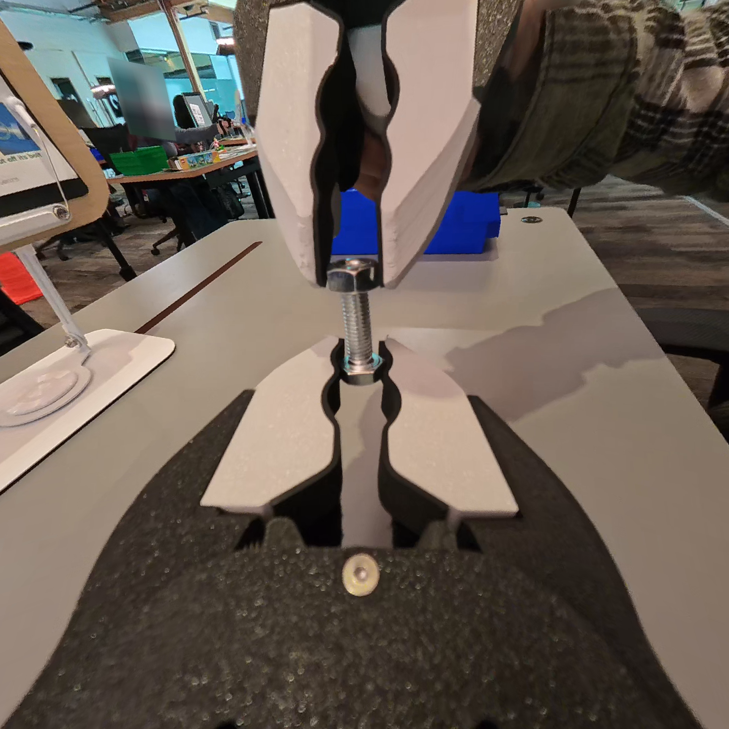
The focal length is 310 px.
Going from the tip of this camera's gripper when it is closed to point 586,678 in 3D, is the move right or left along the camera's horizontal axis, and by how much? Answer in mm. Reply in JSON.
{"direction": "right", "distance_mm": 30}

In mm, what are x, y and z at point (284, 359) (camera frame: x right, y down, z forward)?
(-86, -5, 332)

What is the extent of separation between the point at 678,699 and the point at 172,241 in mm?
4097

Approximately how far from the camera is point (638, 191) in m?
2.843

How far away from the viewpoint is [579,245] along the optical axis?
0.461 m

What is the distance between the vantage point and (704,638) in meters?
0.141

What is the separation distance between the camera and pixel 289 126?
96 millimetres

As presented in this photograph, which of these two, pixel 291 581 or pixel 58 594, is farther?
pixel 58 594

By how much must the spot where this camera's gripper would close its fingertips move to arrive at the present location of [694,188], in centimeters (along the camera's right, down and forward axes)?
(25.7, -12.7, 9.4)

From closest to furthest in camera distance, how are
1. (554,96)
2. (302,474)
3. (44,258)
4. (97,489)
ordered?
(302,474) → (554,96) → (97,489) → (44,258)

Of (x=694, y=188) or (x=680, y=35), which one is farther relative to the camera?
(x=694, y=188)

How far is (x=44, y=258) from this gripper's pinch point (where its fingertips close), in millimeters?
4816

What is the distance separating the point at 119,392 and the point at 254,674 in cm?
36.6

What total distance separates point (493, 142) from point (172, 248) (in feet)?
12.239

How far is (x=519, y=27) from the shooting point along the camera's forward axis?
0.131 meters

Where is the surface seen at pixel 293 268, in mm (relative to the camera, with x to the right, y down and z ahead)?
(-120, -162, 517)

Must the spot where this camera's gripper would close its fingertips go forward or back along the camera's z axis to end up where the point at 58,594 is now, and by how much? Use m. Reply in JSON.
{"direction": "forward", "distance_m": 0.041}

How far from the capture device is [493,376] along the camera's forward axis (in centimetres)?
28.0

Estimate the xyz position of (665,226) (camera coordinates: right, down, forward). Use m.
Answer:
(2.154, -0.985, 2.190)

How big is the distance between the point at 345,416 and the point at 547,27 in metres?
0.255

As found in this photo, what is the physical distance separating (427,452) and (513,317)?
0.318 m

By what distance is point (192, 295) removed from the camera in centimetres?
48.0

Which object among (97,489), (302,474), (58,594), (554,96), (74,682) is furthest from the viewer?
(97,489)

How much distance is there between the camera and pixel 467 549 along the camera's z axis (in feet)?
0.207

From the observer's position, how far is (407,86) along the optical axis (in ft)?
0.293

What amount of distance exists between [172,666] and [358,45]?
180 millimetres

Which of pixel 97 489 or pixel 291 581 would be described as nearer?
pixel 291 581
